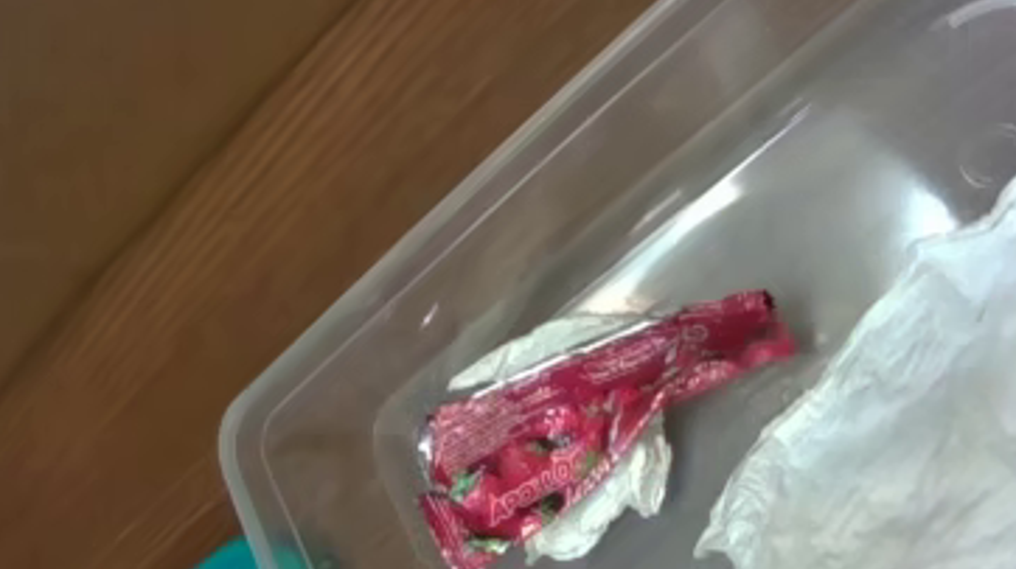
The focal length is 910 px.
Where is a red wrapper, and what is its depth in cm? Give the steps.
Position in the image: (531, 441)
Edge pixels: (424, 511), (763, 292)
Apparent size = √((763 − 424)² + (511 − 292)²) = 404 px
Actual size ≈ 13.6 cm
Depth = focal length × actual size / apparent size = 910 × 13.6 / 404 = 30.6 cm
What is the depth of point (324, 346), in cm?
29.6
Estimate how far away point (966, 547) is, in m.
0.262
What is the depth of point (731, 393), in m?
0.323
